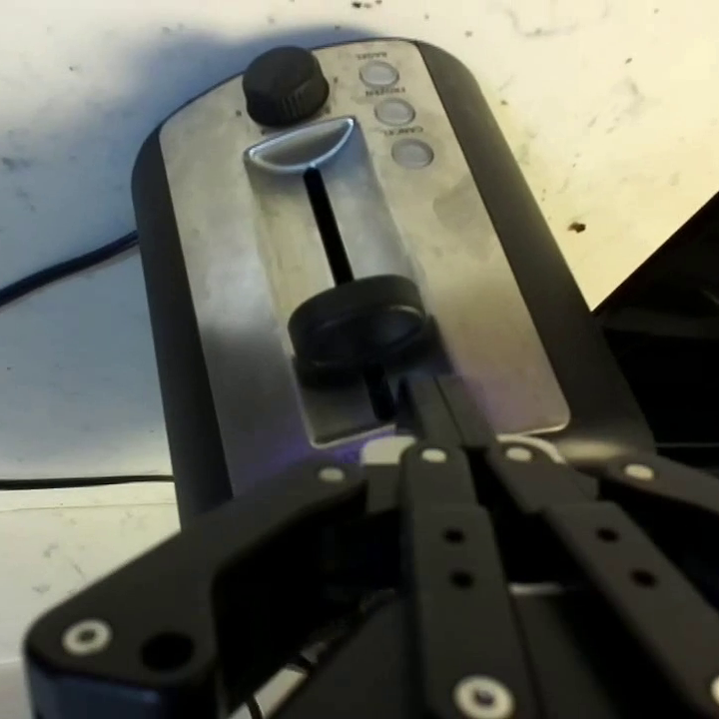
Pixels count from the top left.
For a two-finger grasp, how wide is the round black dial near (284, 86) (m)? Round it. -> 0.03
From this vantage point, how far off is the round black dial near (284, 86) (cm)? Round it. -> 23
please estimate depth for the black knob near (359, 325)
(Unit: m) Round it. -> 0.19
